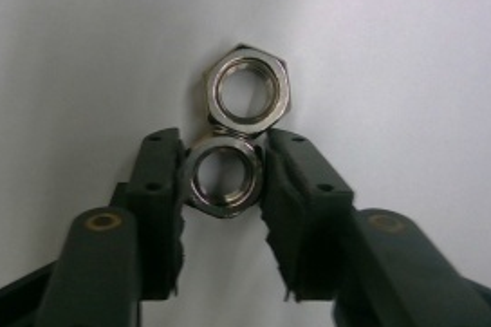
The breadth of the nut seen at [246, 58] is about two centimetres.
